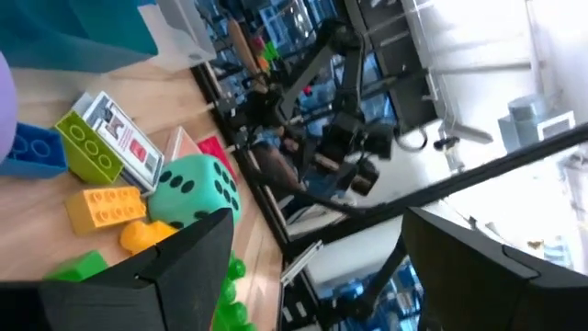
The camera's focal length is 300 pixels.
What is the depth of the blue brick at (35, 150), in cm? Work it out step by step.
Physical span ≈ 3.6 cm
Endpoints: (32, 178), (38, 128)
Span in pixels = sqrt((38 - 32)^2 + (178 - 128)^2) = 50 px
Distance from the camera = focal length * physical span / span in pixels = 300 * 3.6 / 50 = 21.6 cm
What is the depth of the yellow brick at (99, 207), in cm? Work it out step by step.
Physical span ≈ 6.1 cm
Endpoints: (68, 216), (139, 196)
Span in pixels = sqrt((139 - 68)^2 + (216 - 196)^2) = 74 px
Distance from the camera = focal length * physical span / span in pixels = 300 * 6.1 / 74 = 24.7 cm
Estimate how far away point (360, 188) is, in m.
0.531
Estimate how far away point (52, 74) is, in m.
0.275
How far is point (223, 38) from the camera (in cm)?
185.4
